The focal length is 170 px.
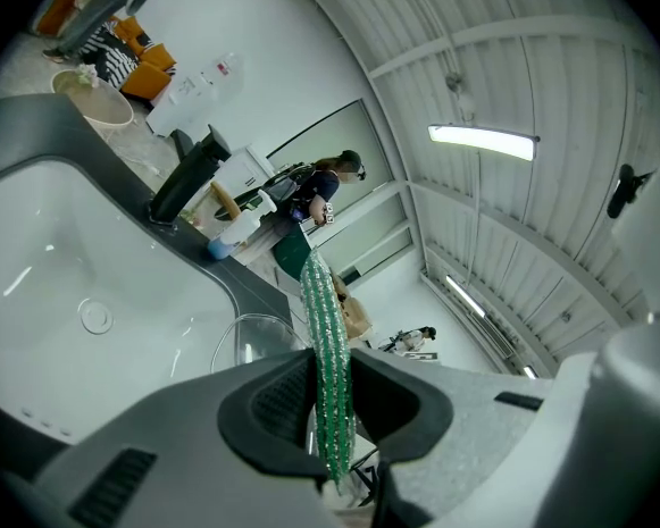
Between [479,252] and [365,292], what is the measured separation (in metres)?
2.802

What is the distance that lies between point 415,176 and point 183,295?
3.507 m

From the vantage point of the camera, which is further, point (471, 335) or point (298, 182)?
point (471, 335)

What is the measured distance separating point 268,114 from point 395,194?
264.3cm

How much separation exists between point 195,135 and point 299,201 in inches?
78.86

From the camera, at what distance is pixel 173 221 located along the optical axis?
0.265 m

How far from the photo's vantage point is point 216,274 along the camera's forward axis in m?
0.317

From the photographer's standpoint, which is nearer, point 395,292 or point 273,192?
point 273,192

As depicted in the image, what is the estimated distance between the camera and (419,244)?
4.059 metres

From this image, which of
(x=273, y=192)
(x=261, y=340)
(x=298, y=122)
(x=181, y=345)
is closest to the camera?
(x=181, y=345)

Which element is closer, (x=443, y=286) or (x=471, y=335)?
(x=471, y=335)

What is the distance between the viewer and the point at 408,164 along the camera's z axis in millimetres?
2585

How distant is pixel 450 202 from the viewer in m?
2.186

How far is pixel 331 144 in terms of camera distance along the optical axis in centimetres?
237.8

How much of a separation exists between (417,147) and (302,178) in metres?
2.330

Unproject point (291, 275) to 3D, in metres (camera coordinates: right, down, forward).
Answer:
(-0.620, 0.181, 2.710)

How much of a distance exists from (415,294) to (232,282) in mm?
5207

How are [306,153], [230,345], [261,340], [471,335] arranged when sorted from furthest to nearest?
[471,335] > [306,153] > [261,340] > [230,345]

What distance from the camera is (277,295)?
1.600 ft

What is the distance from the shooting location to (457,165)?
182.6 cm

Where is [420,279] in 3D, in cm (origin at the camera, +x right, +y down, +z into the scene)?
(277.6, 47.9, 487.5)

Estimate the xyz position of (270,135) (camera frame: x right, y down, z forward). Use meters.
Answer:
(-0.817, -1.789, 2.004)

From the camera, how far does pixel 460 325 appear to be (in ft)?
11.819
